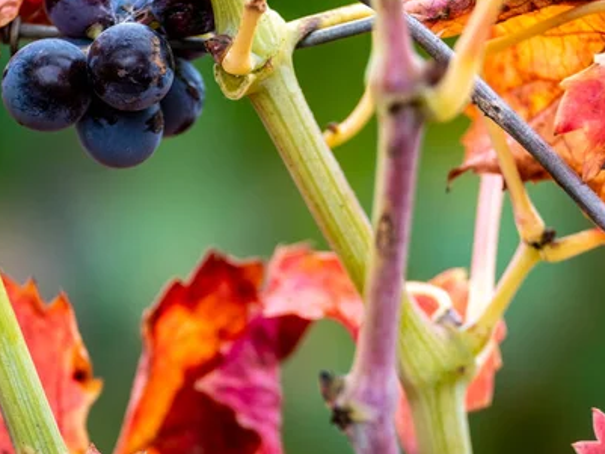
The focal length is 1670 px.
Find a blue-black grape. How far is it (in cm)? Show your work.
Location: (47, 85)
Edge pixels: (33, 128), (61, 39)
Span in the image = sqrt((61 - 33)**2 + (128 - 39)**2) = 93 px
Physical span ~ 1.5 cm
Depth = focal length * physical span / span in the image = 1670 * 1.5 / 93 = 26.9 cm
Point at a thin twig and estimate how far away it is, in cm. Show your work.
Location: (485, 245)
Edge pixels: (476, 320), (492, 175)
Span in the image = sqrt((492 - 476)**2 + (320 - 175)**2) = 146 px
Physical span ~ 2.8 cm
Depth = focal length * physical span / span in the image = 1670 * 2.8 / 146 = 32.0 cm
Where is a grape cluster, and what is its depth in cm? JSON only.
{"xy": [113, 62], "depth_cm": 26.3}
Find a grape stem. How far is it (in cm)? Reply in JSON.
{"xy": [245, 36], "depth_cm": 24.2}
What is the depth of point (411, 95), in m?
0.194
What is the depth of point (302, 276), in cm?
34.8
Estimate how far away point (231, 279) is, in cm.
35.0
